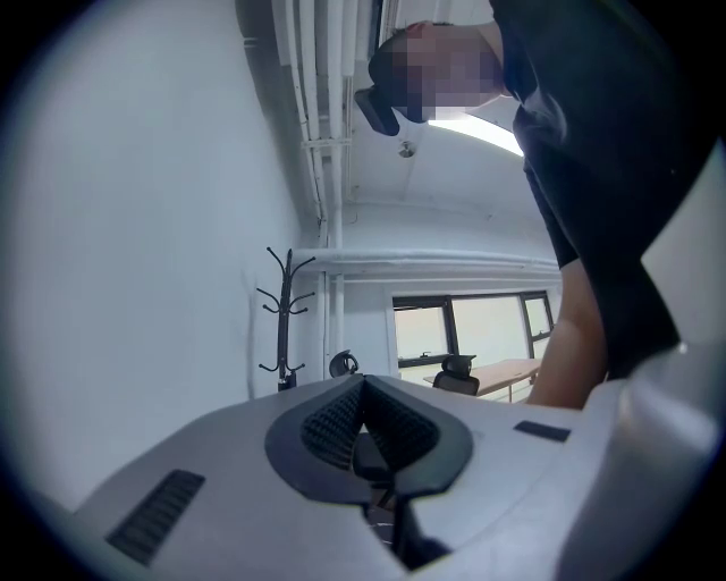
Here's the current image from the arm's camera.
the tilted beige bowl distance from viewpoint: No tilted beige bowl visible.
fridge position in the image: Not found.
